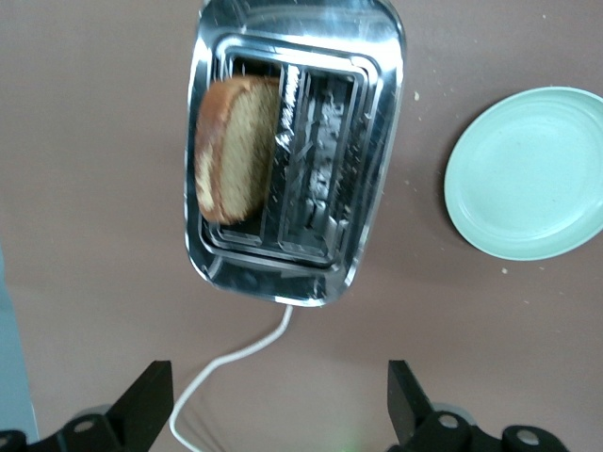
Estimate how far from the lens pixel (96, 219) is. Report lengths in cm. 51.7
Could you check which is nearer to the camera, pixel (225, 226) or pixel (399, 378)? pixel (399, 378)
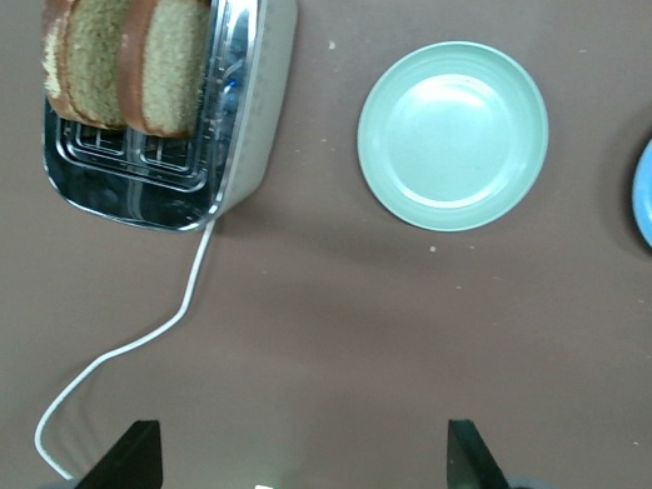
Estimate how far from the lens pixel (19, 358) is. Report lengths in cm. 64.8
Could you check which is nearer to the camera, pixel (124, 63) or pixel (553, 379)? pixel (124, 63)
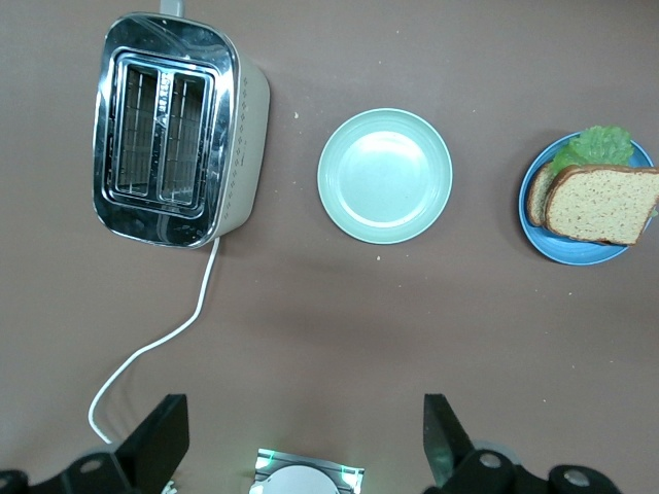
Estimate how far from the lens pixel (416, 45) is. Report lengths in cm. 57.2
